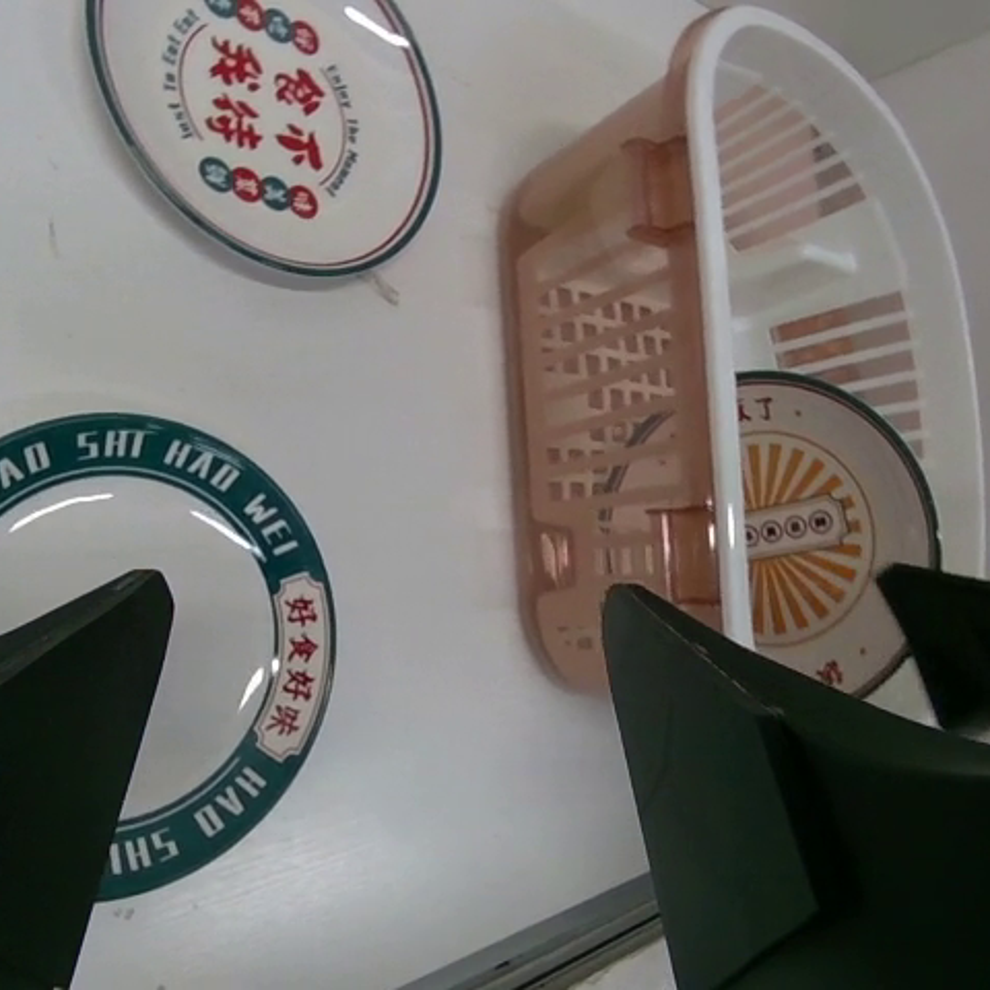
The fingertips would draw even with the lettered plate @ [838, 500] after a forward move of 19.7 cm.
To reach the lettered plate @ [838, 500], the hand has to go right.
